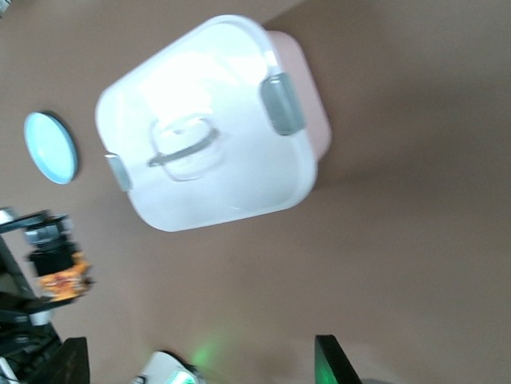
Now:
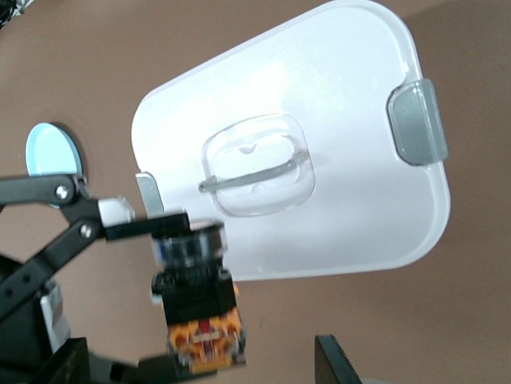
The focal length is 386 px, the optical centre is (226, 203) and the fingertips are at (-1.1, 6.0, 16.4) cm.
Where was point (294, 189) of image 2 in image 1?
[215, 158]
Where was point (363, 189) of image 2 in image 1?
[256, 155]
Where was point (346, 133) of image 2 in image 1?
[239, 115]
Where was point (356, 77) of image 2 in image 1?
[237, 74]
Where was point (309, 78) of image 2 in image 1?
[208, 76]
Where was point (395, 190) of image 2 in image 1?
[275, 154]
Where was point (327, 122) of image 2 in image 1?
[226, 108]
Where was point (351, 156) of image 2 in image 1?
[245, 132]
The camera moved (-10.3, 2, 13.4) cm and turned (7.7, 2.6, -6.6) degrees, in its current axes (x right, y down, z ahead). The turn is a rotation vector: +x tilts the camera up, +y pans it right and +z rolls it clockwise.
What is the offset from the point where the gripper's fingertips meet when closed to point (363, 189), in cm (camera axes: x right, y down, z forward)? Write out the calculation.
Same point in image 1: (256, 155)
Lens distortion: small
With the camera's turn undone = (256, 155) rotated by (-7.7, -2.6, 6.6) degrees = (241, 210)
Disparity in x = 241 - 363 = -122 px
Pixels from centre = 241 - 226 = 15 px
Depth = (focal length * move right - pixels from centre * move ahead) / disparity = (386 * (-10.3) - 15 * 13.4) / (-122) = (-3975.8 - 201) / (-122) = -4176.8 / (-122) = 34.2 cm
Right of the camera = (x - centre x) * depth / focal length = (363 - 226) * 34.2 / 386 = 12.1 cm
Down from the camera = (y - centre y) * depth / focal length = (189 - 203) * 34.2 / 386 = -1.2 cm
From the fingertips = (right, down, depth) - fingertips = (12.1, -1.2, 34.2) - (-1.1, 6.0, 16.4) = (13.2, -7.2, 17.8) cm
Would the fingertips close on that exact spot? no
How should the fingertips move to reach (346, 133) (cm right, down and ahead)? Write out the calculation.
Same point in image 1: (239, 115)
Lens distortion: small
With the camera's turn undone = (239, 115) rotated by (-7.7, -2.6, 6.6) degrees = (228, 169)
Disparity in x = 228 - 346 = -118 px
Pixels from centre = 228 - 226 = 2 px
Depth = (focal length * move right - pixels from centre * move ahead) / disparity = (386 * (-10.3) - 2 * 13.4) / (-118) = (-3975.8 - 26.8) / (-118) = -4002.6 / (-118) = 33.9 cm
Right of the camera = (x - centre x) * depth / focal length = (346 - 226) * 33.9 / 386 = 10.5 cm
Down from the camera = (y - centre y) * depth / focal length = (133 - 203) * 33.9 / 386 = -6.1 cm
From the fingertips = (right, down, depth) - fingertips = (10.5, -6.1, 33.9) - (-1.1, 6.0, 16.4) = (11.6, -12.1, 17.5) cm
Would the fingertips close on that exact spot? no
